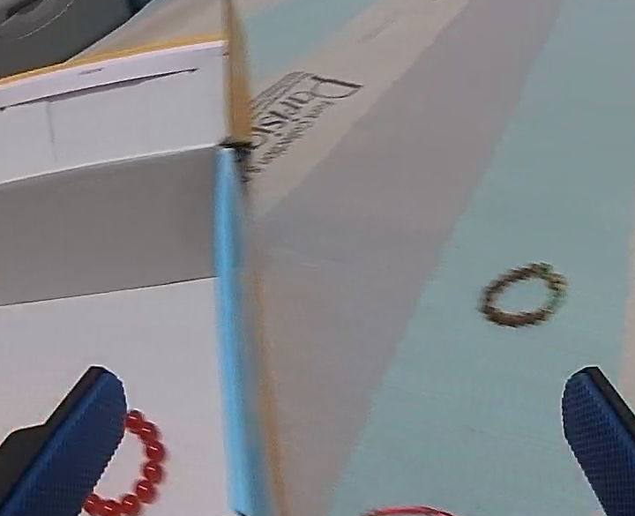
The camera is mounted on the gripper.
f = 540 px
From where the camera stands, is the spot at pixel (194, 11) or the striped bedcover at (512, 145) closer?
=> The striped bedcover at (512, 145), it seems.
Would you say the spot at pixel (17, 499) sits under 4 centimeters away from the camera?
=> no
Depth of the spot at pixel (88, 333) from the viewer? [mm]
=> 394 millimeters.
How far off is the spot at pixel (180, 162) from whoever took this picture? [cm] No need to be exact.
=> The spot at pixel (180, 162) sits about 34 centimeters away.
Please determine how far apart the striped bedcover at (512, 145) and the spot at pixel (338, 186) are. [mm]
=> About 186 millimeters.
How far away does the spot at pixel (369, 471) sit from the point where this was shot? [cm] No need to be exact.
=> 30 centimeters or so.
